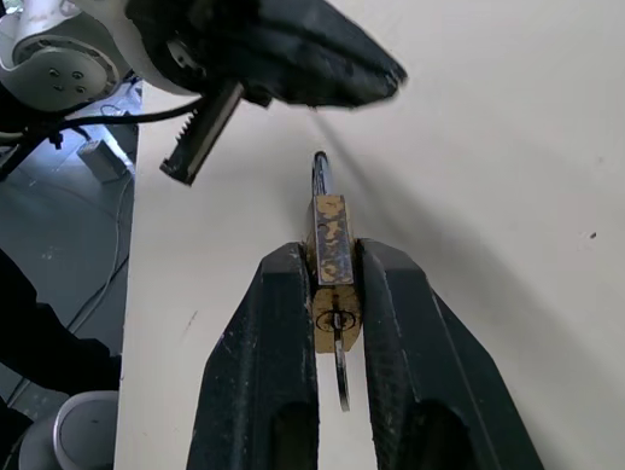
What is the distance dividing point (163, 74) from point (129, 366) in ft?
0.463

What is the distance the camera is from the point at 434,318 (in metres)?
0.072

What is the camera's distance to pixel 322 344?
0.301 ft

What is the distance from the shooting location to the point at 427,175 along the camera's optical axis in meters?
0.234

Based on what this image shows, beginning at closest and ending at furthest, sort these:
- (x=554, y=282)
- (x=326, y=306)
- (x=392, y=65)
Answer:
(x=326, y=306), (x=392, y=65), (x=554, y=282)

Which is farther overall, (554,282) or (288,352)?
(554,282)

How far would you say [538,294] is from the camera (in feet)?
0.583

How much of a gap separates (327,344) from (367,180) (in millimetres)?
166

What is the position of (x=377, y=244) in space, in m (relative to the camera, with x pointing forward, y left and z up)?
(0.095, -0.013, -0.002)

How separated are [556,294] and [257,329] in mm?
144

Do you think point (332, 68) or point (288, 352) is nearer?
point (288, 352)

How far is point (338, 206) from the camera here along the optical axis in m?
0.100

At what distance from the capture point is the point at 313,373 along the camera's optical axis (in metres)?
0.064

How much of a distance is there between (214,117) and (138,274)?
0.128 meters

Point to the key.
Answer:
[342, 377]

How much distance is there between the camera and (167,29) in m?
0.147

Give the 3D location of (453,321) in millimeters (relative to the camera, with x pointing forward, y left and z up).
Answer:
(72, -21, -13)

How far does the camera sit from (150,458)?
190mm
